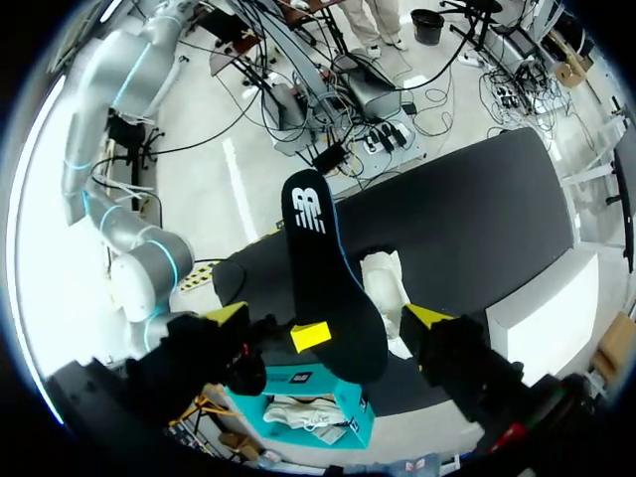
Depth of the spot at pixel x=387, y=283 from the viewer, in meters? 0.400 meters.
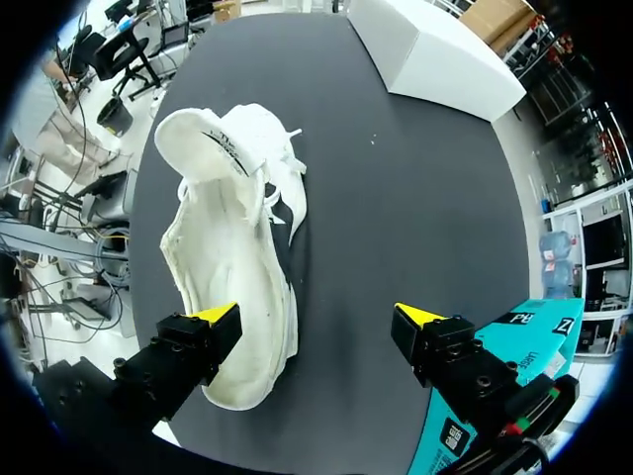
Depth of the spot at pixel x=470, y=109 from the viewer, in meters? 0.291 meters.
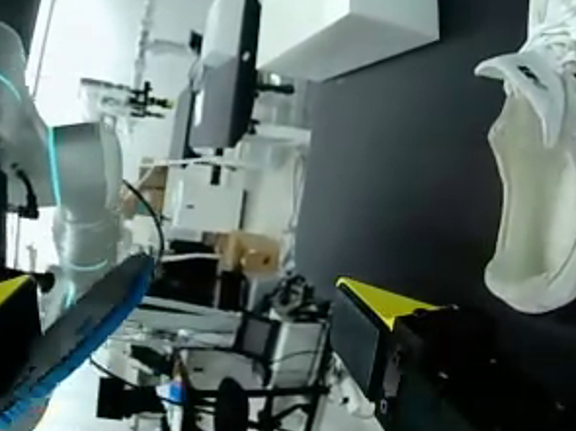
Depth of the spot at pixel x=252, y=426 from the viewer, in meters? 2.247 meters.
